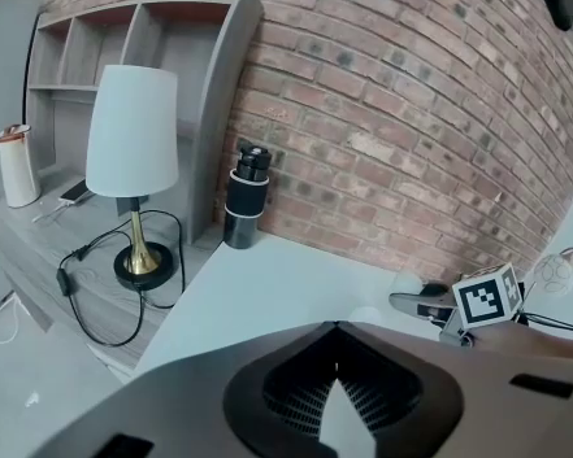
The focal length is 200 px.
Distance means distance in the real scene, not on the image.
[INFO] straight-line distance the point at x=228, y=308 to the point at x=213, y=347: 8.4 centimetres
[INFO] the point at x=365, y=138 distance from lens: 44.1 centimetres
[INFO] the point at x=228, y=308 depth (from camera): 37.5 centimetres
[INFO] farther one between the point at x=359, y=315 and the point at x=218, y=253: the point at x=218, y=253
